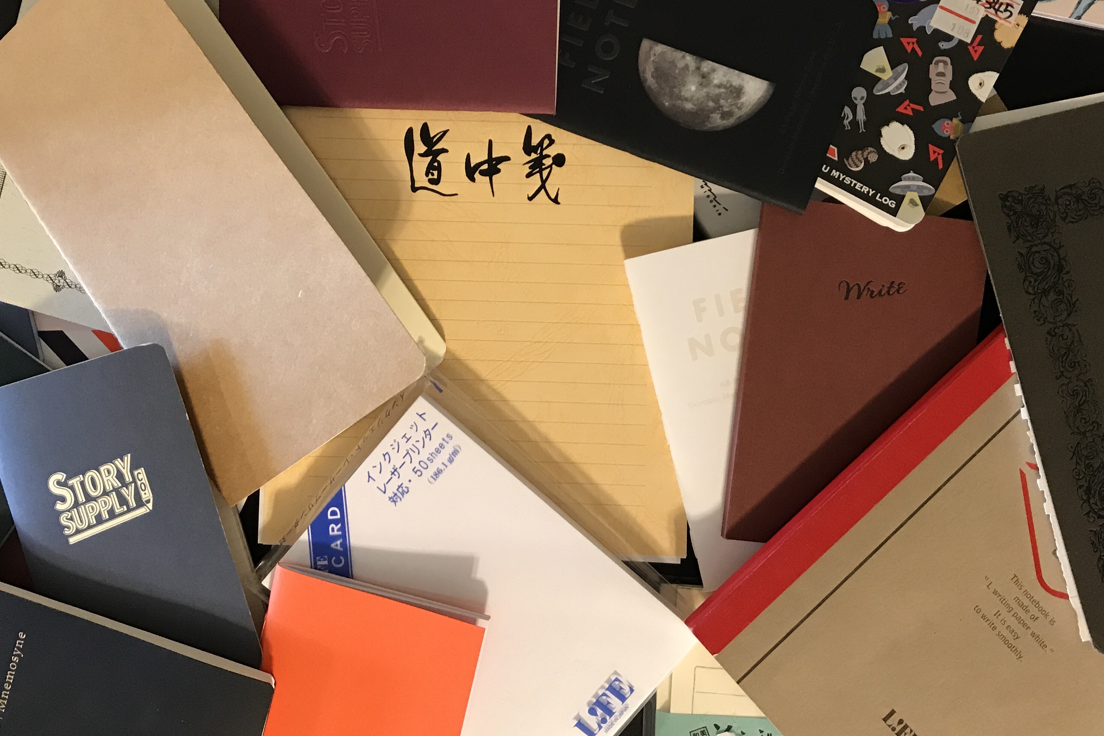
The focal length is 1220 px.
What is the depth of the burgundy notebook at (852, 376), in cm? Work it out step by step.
Edge pixels: (764, 204), (764, 542)
True span ≈ 14.0 cm
Span in the image = 542 − 204 = 338 px
Distance = focal length × true span ÷ span in the image = 1220 × 14.0 ÷ 338 = 50.5 cm
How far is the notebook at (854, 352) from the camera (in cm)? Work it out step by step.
Edge pixels: (811, 202), (765, 542)
True span ≈ 14.3 cm
Span in the image = √((811 − 765)² + (542 − 202)²) = 343 px
Distance = focal length × true span ÷ span in the image = 1220 × 14.3 ÷ 343 = 50.9 cm
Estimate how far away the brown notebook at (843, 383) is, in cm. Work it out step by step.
Edge pixels: (811, 202), (766, 541)
True span ≈ 14.2 cm
Span in the image = √((811 − 766)² + (541 − 202)²) = 342 px
Distance = focal length × true span ÷ span in the image = 1220 × 14.2 ÷ 342 = 50.7 cm
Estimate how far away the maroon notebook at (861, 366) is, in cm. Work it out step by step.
Edge pixels: (810, 203), (767, 540)
True span ≈ 14.1 cm
Span in the image = √((810 − 767)² + (540 − 203)²) = 340 px
Distance = focal length × true span ÷ span in the image = 1220 × 14.1 ÷ 340 = 50.6 cm
